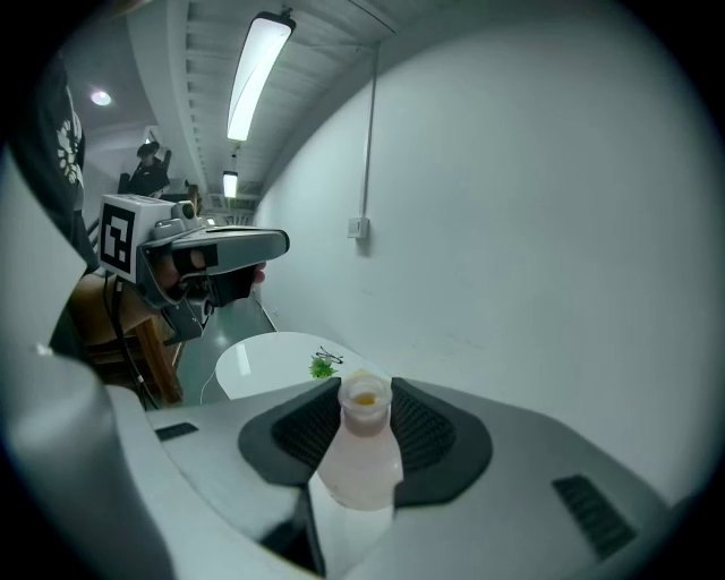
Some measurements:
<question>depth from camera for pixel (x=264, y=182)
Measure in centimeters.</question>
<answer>244.4 centimeters</answer>
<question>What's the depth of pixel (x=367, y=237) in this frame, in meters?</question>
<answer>0.670 meters</answer>
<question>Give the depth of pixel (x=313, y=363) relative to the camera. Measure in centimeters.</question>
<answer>55.7 centimeters</answer>
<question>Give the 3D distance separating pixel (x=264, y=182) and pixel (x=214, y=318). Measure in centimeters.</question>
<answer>255.6 centimeters</answer>
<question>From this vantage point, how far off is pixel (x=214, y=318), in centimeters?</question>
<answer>245.8 centimeters</answer>
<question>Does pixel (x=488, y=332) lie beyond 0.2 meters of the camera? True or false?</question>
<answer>true</answer>
